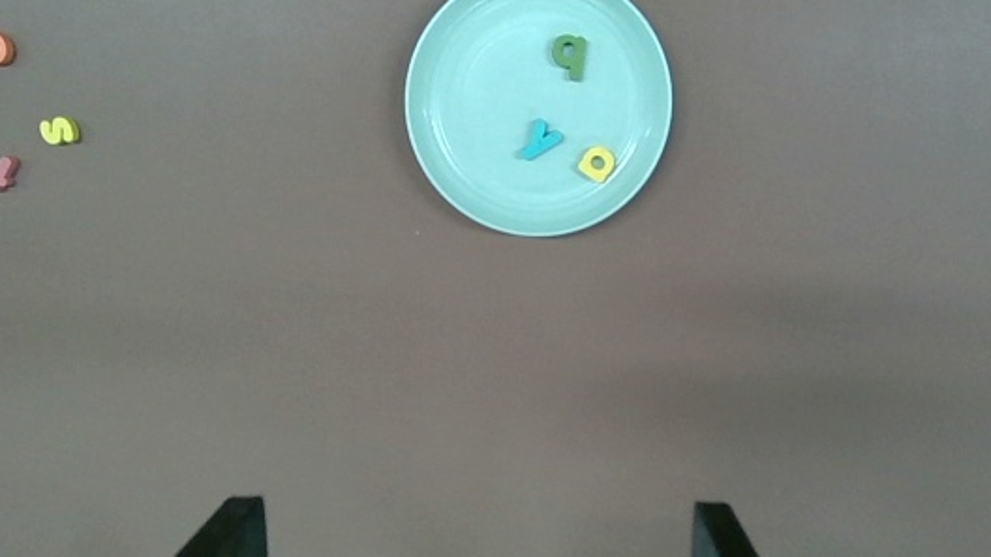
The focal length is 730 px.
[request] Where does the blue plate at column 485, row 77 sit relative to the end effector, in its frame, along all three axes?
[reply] 0.023 m to the left / 0.148 m up / 0.410 m forward.
